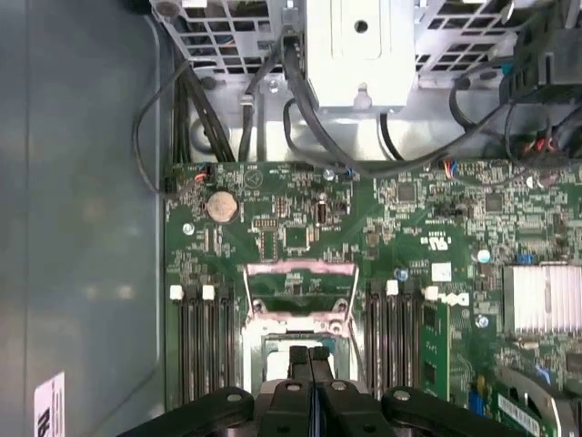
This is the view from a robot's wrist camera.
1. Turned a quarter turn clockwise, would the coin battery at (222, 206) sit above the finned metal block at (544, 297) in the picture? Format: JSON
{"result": "yes"}
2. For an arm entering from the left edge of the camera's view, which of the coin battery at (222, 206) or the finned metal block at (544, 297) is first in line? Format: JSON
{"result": "the coin battery"}
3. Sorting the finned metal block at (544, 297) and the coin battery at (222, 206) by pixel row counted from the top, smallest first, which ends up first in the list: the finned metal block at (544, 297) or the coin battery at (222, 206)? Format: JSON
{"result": "the coin battery"}
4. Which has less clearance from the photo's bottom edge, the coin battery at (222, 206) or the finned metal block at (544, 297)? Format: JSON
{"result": "the finned metal block"}
